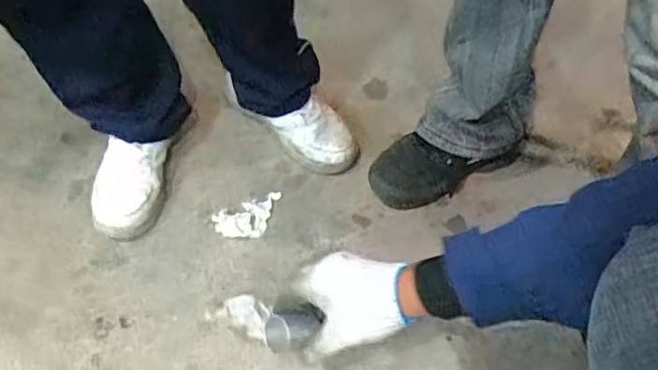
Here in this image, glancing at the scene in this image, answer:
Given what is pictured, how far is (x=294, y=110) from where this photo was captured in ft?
2.913

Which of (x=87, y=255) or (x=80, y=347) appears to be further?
(x=87, y=255)

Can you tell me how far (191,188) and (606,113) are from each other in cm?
65.1

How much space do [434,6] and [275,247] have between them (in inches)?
22.47

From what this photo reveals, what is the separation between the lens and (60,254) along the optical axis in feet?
2.519

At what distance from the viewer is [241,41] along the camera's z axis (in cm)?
78.6

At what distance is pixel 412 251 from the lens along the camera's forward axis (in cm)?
84.1

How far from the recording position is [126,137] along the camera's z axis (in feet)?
2.585

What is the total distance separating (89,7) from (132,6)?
0.276 ft

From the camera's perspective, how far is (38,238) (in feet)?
2.530

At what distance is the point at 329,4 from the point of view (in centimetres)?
104.7

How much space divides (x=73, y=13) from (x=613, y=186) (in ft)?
1.853

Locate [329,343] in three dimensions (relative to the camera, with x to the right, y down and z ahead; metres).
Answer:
(0.000, 0.151, 0.582)

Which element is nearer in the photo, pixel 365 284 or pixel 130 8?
pixel 365 284

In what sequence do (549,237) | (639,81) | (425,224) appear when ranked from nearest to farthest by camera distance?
(549,237) < (639,81) < (425,224)

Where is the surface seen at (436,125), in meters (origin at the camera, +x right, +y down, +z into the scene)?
(0.143, -0.079, 0.830)

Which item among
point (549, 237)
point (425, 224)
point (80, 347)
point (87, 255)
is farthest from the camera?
point (425, 224)

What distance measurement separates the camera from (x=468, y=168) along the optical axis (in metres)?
0.864

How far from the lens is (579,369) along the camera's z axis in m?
0.741

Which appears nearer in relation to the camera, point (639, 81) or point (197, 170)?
point (639, 81)

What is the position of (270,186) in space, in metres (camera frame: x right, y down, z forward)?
(-0.084, 0.003, 0.876)

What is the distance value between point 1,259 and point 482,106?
2.097 ft

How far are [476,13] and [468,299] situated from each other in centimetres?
36.3
